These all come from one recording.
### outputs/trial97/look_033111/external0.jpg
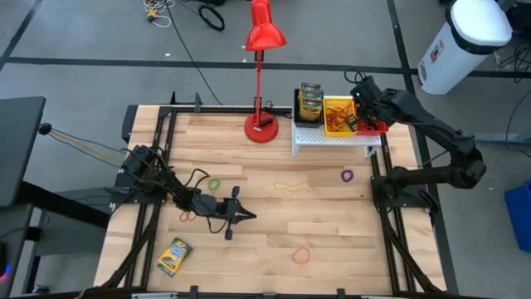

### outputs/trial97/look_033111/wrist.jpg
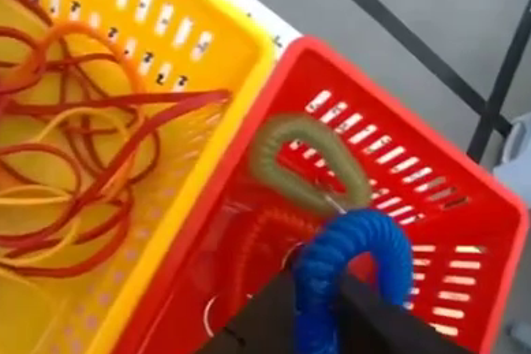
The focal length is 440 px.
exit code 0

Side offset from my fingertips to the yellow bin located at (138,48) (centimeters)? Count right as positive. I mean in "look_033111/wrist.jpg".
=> -6
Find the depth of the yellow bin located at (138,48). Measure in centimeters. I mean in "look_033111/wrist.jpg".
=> 15
